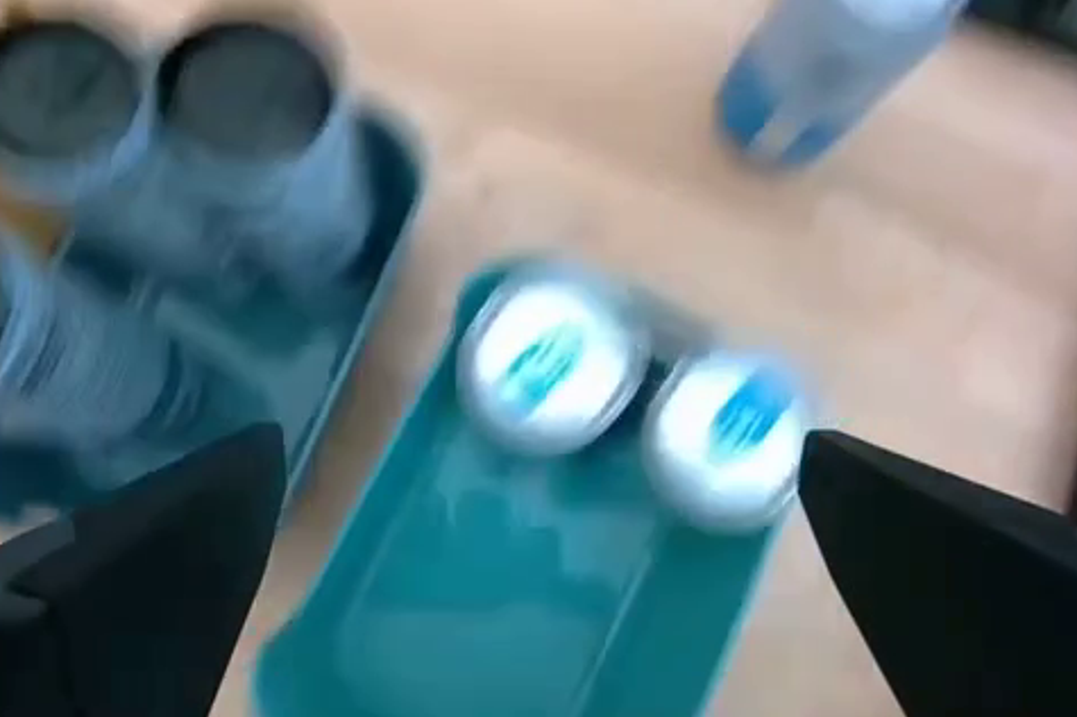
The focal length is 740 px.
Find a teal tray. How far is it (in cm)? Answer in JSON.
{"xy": [427, 588], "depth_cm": 32.6}
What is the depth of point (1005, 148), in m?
0.39
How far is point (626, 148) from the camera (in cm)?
38.1
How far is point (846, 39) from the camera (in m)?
0.28
